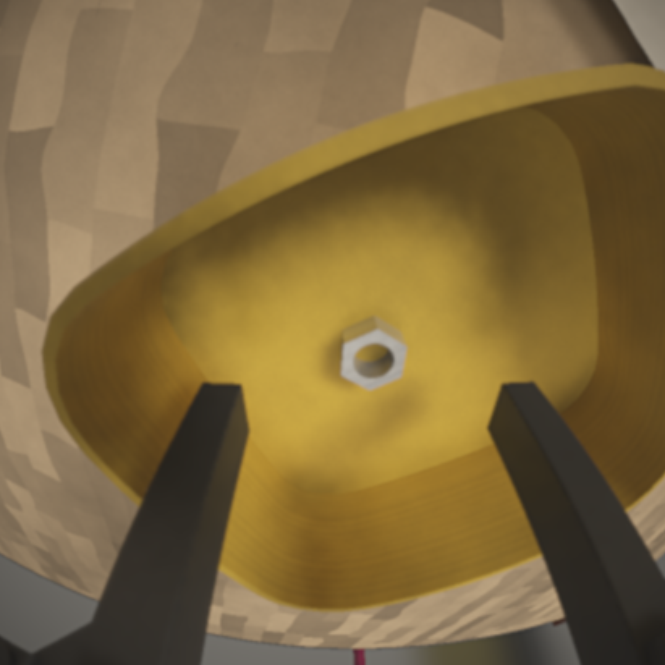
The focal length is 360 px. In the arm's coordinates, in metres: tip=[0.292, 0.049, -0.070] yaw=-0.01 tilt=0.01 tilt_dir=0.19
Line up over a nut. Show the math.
Nut: pixel (372, 368)
Where the gripper would land: (363, 348)
Error right in the image ≈ 0.002 m
Error up in the image ≈ -0.005 m
Image right, in the arm's axes = (cos(yaw), sin(yaw)) = (cos(-0.01), sin(-0.01)) = (1.000, -0.010)
Image up, in the arm's axes = (-sin(yaw), cos(yaw)) = (0.010, 1.000)
Move = error right × image right + error up × image up = 0.002 × (1.000, -0.010) + (-0.005) × (0.010, 1.000) = (0.002, -0.005) m
New position = tip + move = (0.292, 0.049) + (0.002, -0.005) = (0.294, 0.044) m
Distance to move = √(0.002² + (-0.005)²) = 0.005 m
Lined up before the move (within 0.02 m)? 0.005 < 0.02, so yes
